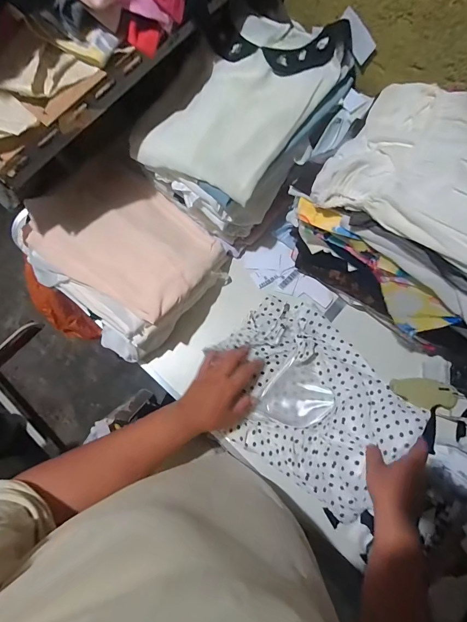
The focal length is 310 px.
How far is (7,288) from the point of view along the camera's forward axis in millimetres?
1322

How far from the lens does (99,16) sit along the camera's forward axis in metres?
0.390

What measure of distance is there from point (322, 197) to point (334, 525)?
53.4 centimetres

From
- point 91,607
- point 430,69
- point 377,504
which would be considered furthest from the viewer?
point 430,69

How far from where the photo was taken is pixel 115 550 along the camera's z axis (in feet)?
0.717

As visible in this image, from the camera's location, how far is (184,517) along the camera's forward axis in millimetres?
279

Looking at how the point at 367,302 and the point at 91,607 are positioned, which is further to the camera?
the point at 367,302

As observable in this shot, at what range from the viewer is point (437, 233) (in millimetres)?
386

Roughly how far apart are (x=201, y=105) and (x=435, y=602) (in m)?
0.779

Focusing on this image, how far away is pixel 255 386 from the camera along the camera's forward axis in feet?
1.805

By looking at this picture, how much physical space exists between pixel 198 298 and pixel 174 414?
216 millimetres

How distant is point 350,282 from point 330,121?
282mm

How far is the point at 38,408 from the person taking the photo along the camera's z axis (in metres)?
1.287

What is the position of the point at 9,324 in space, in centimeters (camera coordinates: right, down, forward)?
(-95.7, 5.7, 132.3)

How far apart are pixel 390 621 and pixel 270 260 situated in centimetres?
53.6

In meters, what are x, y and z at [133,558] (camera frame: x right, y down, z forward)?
(-0.069, 0.171, 0.214)

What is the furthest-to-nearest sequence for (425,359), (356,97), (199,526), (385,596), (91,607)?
(425,359), (356,97), (385,596), (199,526), (91,607)

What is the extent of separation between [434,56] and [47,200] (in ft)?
2.175

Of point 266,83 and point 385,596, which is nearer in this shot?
point 385,596

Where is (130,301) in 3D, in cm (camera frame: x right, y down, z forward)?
(-16.0, -1.5, 48.2)

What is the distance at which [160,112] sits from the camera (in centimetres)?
51.4

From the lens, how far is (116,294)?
490 mm

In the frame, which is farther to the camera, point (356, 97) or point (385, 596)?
point (356, 97)
